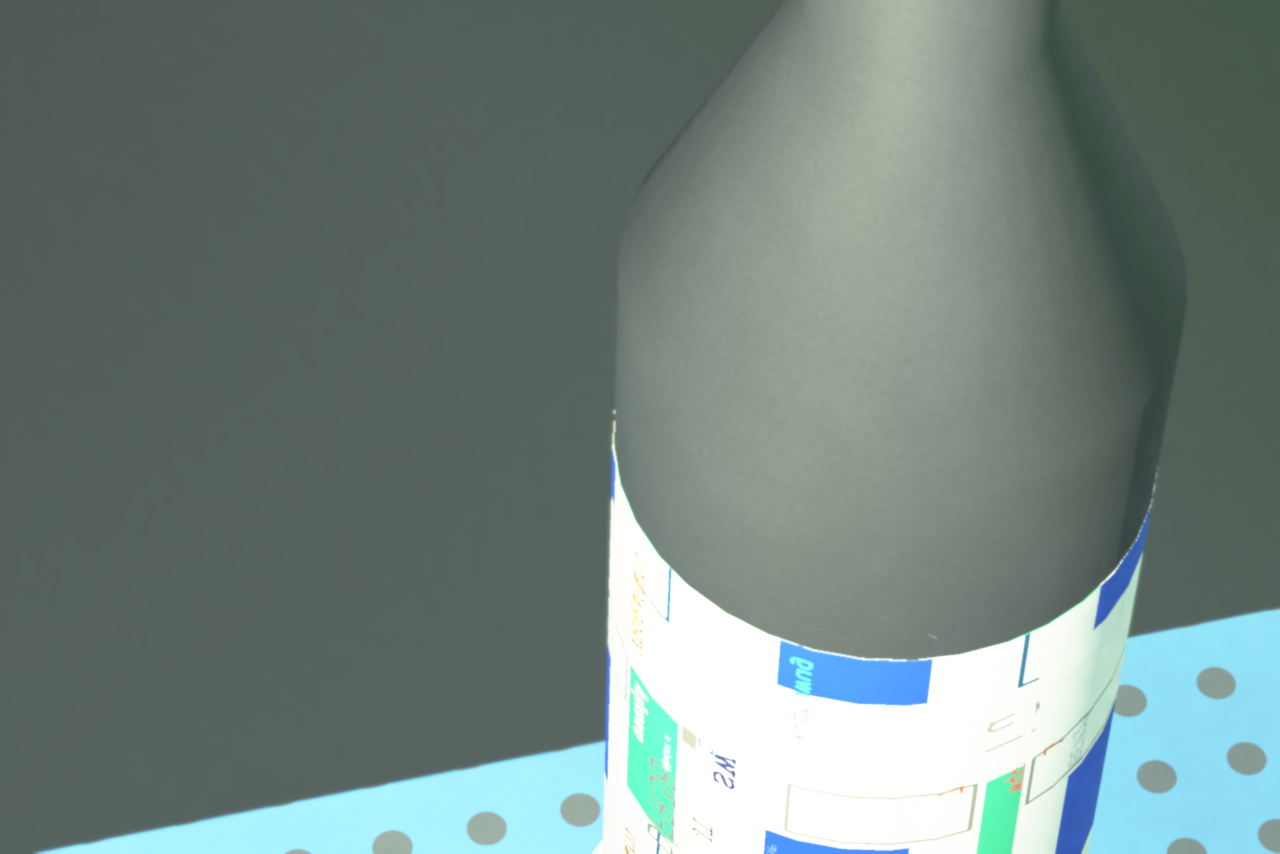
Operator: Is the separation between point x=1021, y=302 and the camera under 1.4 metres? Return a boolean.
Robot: true
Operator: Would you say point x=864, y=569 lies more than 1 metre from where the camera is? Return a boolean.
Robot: false
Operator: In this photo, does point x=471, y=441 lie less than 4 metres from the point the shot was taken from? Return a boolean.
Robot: true
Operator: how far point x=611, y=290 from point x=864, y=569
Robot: Looks like 1.50 metres.
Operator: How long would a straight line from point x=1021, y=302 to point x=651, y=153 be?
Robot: It's about 1.58 metres.
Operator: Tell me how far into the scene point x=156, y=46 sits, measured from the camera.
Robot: That's 2.17 metres.
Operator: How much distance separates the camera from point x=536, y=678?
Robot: 1.94 metres or so.
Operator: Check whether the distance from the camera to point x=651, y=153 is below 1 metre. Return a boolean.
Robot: false
